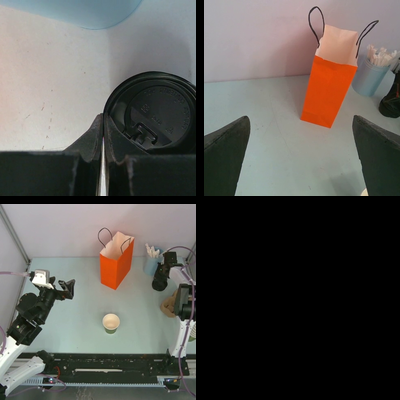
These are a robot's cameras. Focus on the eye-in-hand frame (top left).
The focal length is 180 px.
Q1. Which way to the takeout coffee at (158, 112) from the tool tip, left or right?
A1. right

